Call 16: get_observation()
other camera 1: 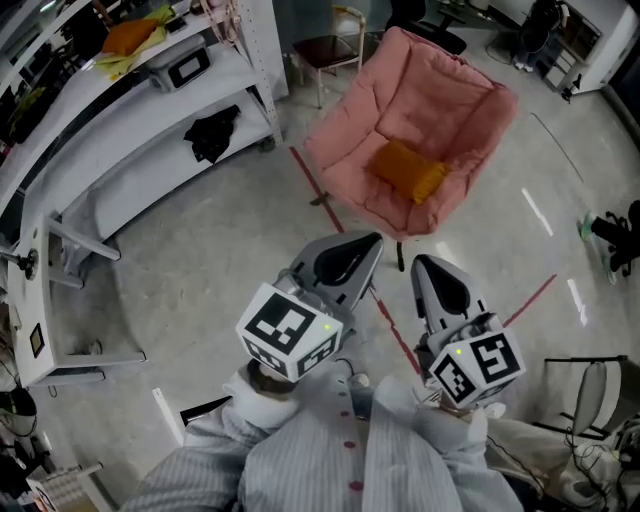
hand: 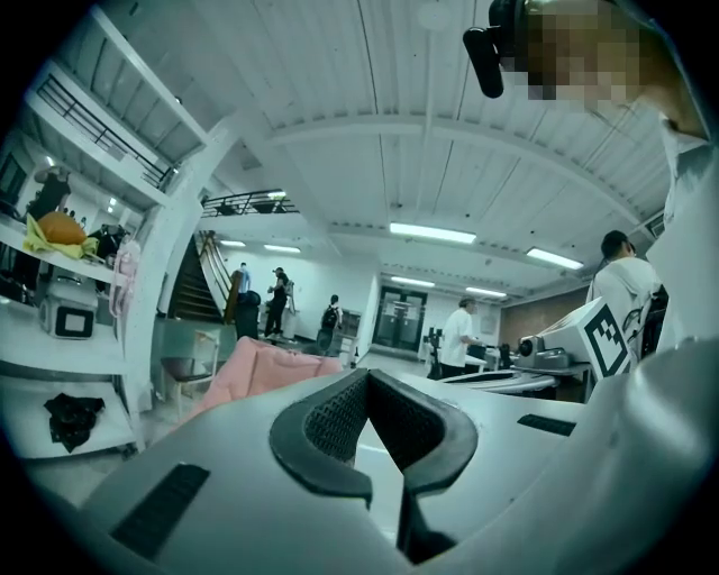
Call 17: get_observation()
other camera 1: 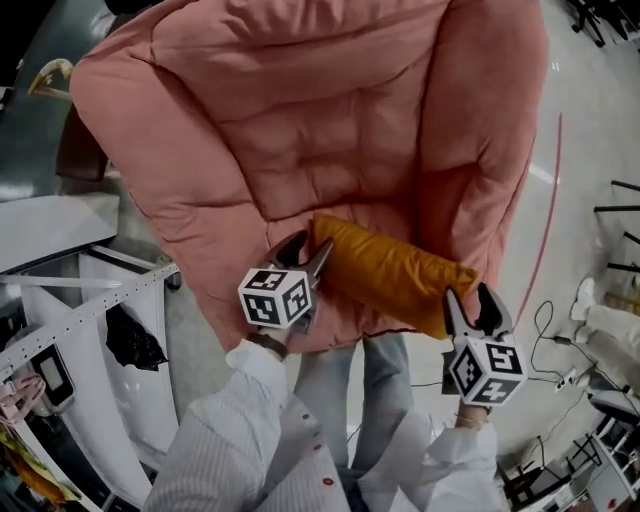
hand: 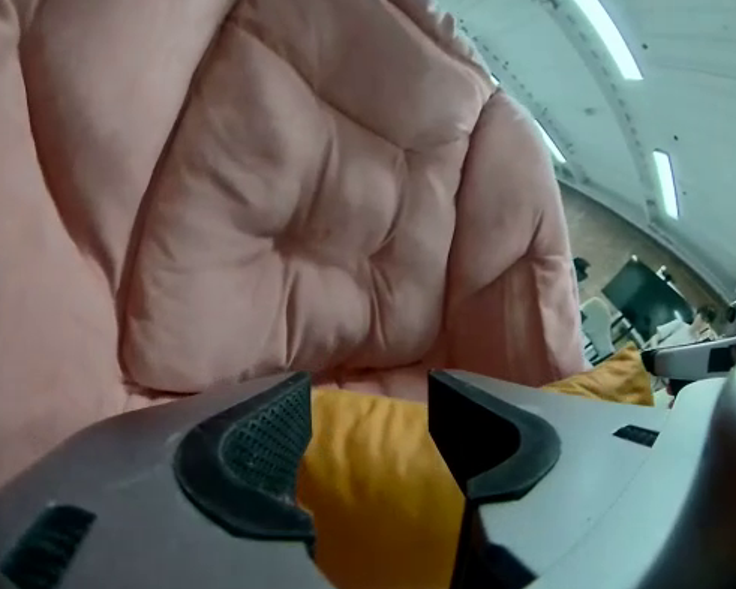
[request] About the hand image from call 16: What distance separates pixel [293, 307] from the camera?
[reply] Pixel [293, 307] lies at roughly 375 centimeters from the camera.
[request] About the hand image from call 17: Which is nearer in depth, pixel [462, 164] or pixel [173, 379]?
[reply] Between pixel [173, 379] and pixel [462, 164], the nearer to the camera turns out to be pixel [173, 379].
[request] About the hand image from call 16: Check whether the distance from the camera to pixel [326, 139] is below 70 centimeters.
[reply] nope
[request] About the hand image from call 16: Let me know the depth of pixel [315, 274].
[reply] The depth of pixel [315, 274] is 415 centimeters.
